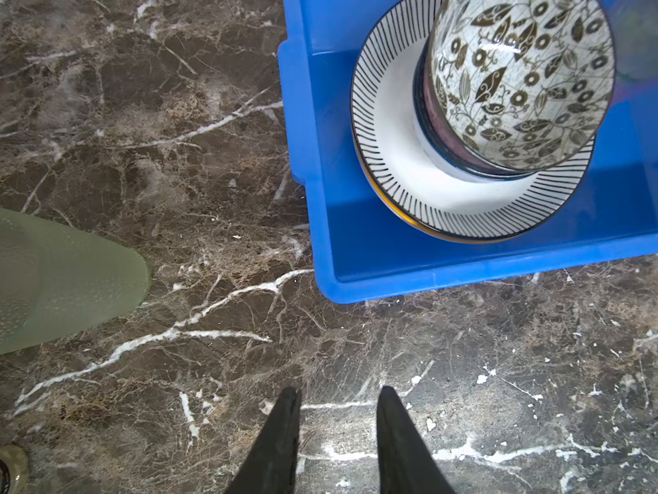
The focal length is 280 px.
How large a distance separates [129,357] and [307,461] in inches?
7.32

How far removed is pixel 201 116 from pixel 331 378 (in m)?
0.273

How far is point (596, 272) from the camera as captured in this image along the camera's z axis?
27.2 cm

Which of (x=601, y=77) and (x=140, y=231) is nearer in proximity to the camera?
(x=601, y=77)

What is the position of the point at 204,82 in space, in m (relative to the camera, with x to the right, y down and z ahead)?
(-0.127, -0.157, 0.287)

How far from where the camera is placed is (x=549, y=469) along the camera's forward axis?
25.3 centimetres

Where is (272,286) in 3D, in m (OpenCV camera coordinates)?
(-0.053, 0.036, 0.267)

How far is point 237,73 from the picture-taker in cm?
28.9

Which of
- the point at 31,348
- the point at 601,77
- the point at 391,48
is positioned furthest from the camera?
the point at 31,348

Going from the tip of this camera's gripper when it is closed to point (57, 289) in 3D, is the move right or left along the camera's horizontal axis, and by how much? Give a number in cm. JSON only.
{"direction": "left", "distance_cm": 16.0}

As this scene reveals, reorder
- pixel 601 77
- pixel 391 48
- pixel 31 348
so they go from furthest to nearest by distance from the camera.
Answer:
pixel 31 348, pixel 391 48, pixel 601 77

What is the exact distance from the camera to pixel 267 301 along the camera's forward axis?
0.872 ft

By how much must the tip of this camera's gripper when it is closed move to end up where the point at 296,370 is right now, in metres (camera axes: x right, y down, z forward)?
(-0.032, 0.057, 0.166)

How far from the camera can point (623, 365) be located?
0.263m

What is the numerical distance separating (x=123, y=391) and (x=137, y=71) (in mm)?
291

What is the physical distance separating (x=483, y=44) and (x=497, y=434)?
31.1 centimetres

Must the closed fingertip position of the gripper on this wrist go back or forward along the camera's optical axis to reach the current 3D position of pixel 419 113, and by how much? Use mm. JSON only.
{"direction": "forward", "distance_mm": 90}

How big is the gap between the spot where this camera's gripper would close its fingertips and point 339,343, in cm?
17.2

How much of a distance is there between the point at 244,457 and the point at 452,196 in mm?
286

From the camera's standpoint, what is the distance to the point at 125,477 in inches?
9.81

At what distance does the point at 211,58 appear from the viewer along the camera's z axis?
290mm

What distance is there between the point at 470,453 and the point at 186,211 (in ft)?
1.130

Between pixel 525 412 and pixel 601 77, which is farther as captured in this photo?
pixel 525 412

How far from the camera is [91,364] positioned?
259 mm

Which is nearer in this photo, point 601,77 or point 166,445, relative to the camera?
point 601,77

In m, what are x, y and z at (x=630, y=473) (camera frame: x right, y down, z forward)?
(0.287, 0.201, 0.253)

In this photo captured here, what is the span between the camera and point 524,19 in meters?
0.183
